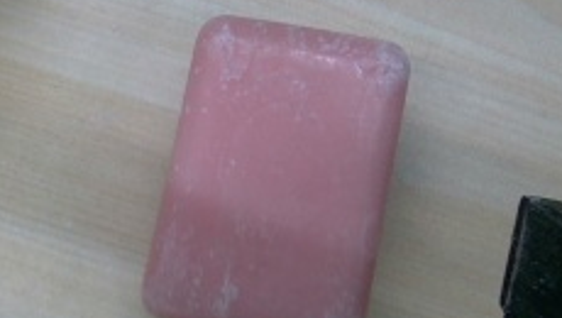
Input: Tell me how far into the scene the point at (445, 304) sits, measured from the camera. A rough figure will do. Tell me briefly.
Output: The distance between the lens and the point at (445, 304) is 15 centimeters.
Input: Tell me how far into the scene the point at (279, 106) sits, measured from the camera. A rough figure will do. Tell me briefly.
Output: The distance between the lens and the point at (279, 106) is 13 centimeters.
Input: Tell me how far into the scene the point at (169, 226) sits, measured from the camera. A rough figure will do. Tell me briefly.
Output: The distance between the lens and the point at (169, 226) is 12 centimeters.
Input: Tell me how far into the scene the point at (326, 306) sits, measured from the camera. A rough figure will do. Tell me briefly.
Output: The distance between the lens and the point at (326, 306) is 12 centimeters.
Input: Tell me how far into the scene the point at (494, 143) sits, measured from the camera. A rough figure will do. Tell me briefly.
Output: The distance between the lens and the point at (494, 143) is 16 centimeters.
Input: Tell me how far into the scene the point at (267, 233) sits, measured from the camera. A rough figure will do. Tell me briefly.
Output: The distance between the lens and the point at (267, 233) is 12 centimeters.
